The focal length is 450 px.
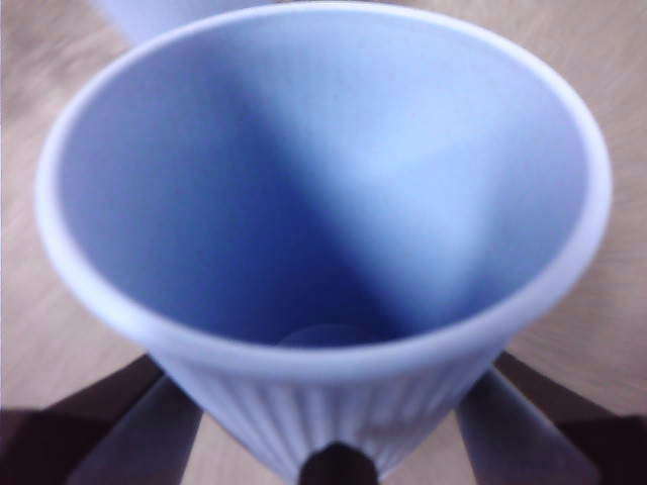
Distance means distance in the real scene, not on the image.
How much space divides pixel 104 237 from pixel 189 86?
3.4 cm

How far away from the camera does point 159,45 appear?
80 mm

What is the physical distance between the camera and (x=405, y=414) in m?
0.06

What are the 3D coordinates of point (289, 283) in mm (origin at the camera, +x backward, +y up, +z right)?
(-143, -13, -13)

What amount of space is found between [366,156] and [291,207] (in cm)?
2.6

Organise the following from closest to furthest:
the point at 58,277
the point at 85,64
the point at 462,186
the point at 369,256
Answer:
the point at 462,186 → the point at 369,256 → the point at 58,277 → the point at 85,64

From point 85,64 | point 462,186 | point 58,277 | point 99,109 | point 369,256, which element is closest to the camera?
point 99,109

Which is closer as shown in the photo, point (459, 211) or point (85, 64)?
point (459, 211)

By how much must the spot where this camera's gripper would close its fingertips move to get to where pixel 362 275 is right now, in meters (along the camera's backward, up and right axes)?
(-0.005, 0.015, 0.010)

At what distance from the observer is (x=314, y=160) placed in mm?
111

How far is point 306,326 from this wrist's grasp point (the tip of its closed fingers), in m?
0.03

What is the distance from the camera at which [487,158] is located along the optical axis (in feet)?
0.28

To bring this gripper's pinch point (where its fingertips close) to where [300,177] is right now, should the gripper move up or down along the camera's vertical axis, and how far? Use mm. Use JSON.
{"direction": "up", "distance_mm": 42}

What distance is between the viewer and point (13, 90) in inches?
10.81

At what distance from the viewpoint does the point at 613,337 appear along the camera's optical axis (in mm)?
180

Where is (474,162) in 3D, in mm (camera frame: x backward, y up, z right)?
(-90, 16, 28)

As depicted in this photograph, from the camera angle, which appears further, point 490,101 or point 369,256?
point 369,256

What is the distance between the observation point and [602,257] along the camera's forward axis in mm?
191

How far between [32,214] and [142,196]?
0.640 feet

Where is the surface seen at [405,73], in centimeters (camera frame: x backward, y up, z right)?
(-9.0, 3.3, 1.5)

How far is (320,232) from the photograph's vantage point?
0.13 m

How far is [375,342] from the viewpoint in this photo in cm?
16.2

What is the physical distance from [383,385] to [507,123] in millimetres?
54

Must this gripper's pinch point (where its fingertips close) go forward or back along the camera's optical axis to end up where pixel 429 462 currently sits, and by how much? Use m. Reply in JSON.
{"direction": "forward", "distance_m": 0.040}

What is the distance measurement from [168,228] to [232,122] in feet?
0.09

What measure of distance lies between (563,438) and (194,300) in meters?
0.09
